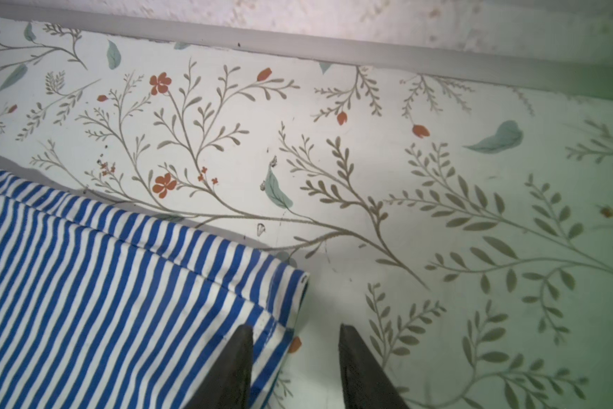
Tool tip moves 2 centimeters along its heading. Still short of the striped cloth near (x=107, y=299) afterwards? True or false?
true
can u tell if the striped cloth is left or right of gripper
left
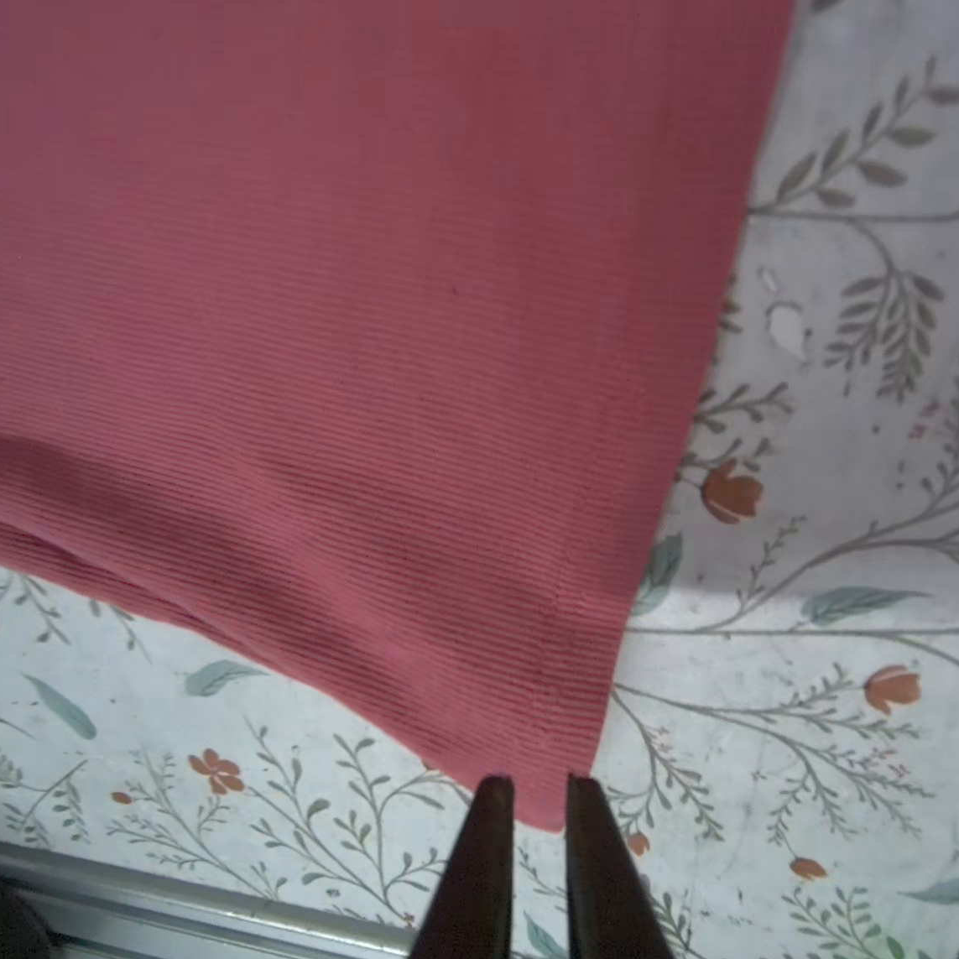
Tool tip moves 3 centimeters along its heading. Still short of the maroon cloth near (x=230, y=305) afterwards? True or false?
true
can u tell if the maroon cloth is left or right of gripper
left
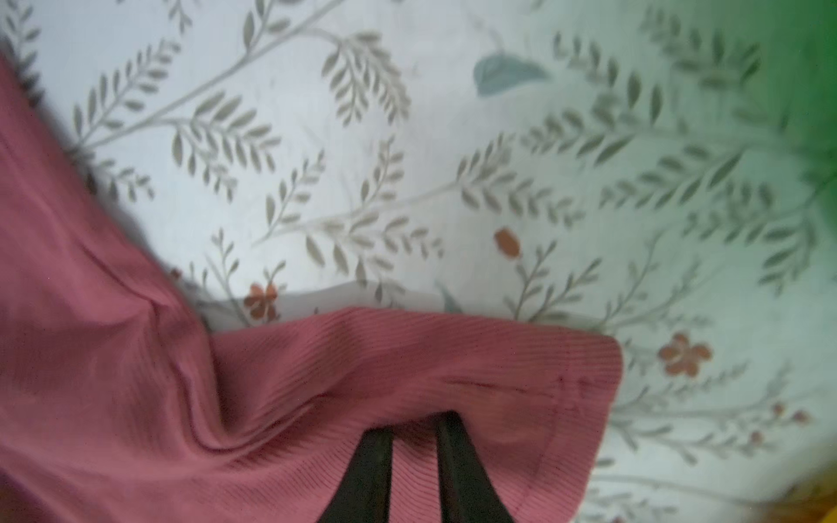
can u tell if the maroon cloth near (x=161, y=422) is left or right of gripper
left
